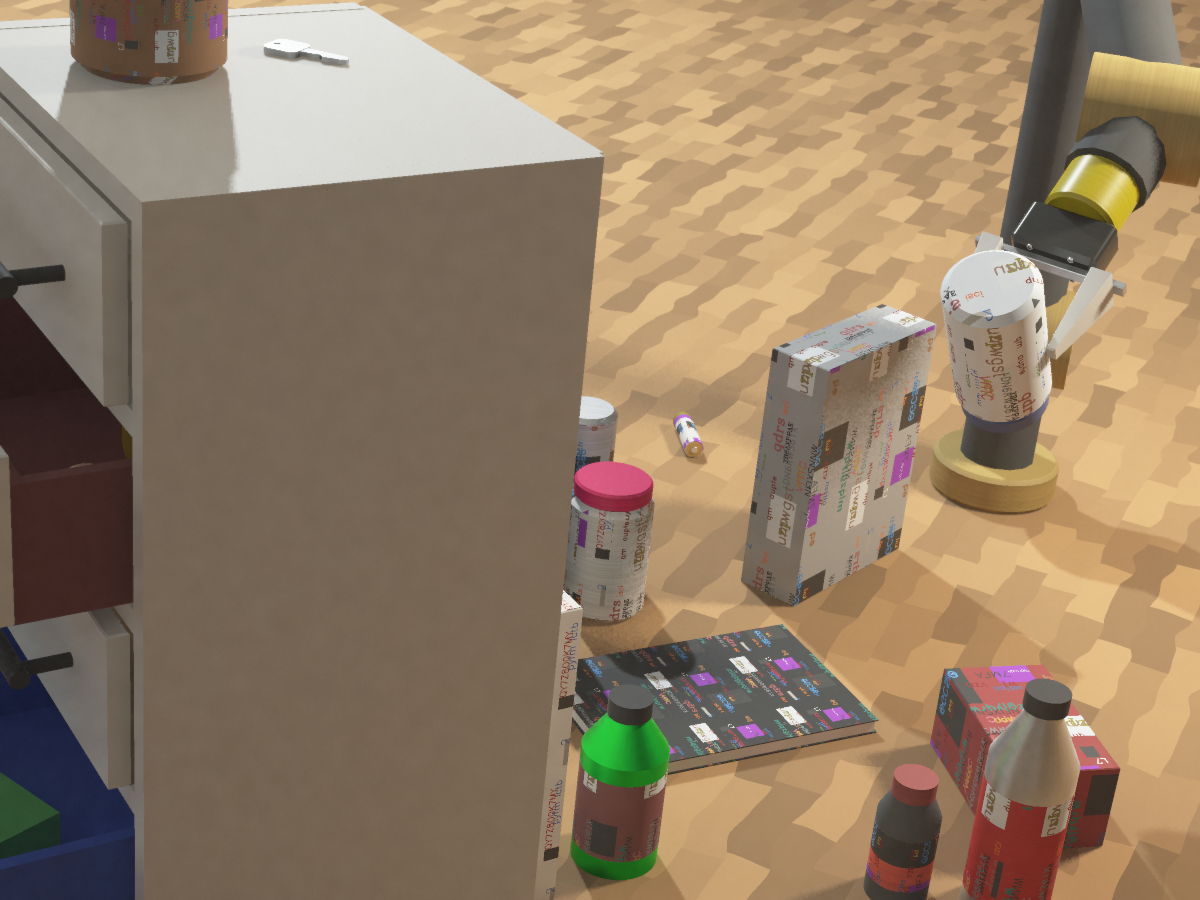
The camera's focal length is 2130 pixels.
Q: The jar located at <609, 540> is how far from the camera?
A: 1.70 m.
Q: the depth at the bottle located at <1024, 801>?
A: 1.38 m.
Q: Quick one: the spot at pixel <104, 412> nearer the lens than the box located at <836, 451>?
A: Yes.
